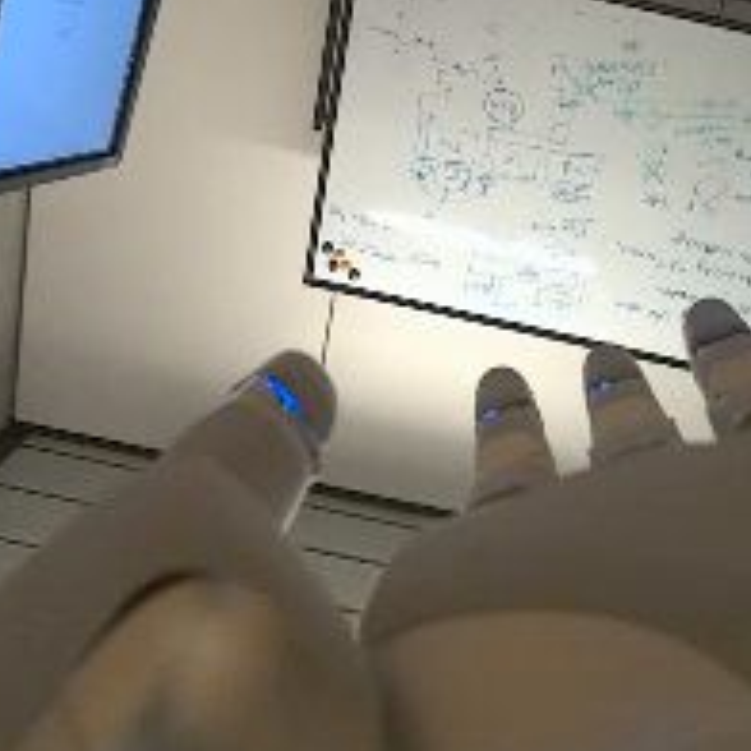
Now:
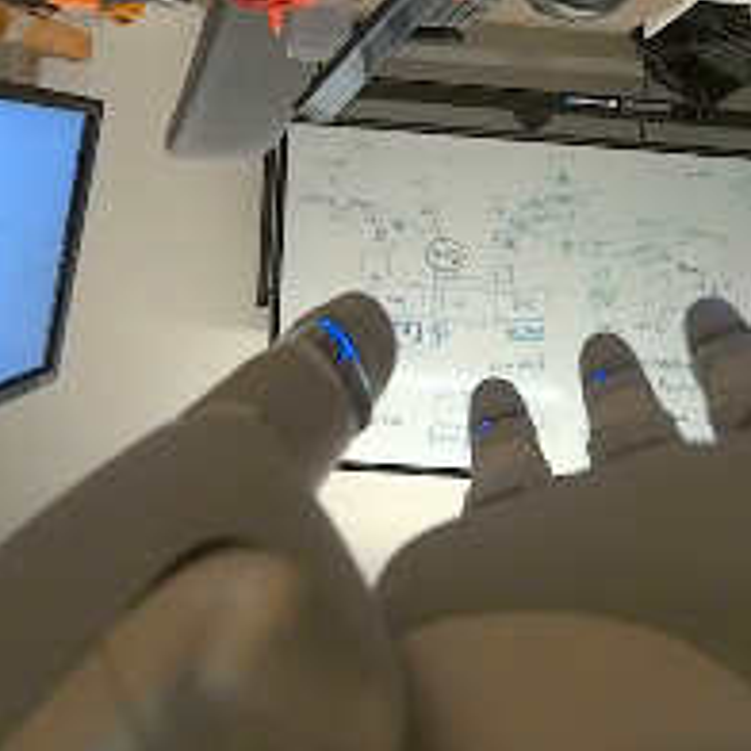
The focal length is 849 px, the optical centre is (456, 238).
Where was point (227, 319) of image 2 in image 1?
[282, 139]
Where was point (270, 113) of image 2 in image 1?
out of view
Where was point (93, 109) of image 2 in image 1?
out of view
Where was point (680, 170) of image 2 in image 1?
out of view
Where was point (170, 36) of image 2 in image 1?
out of view
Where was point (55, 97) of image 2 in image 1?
out of view
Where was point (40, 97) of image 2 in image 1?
out of view
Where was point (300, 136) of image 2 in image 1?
out of view
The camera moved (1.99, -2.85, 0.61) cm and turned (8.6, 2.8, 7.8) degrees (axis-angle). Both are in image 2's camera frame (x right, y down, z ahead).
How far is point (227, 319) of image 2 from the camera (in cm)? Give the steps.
Same point in image 1: (282, 139)
Lens distortion: small, but non-square pixels can throw off triangulation
Estimated depth ≈ 226.4 cm
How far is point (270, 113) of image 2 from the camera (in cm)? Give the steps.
Same point in image 1: out of view, so can't triangulate
Estimated depth ≈ 166.7 cm
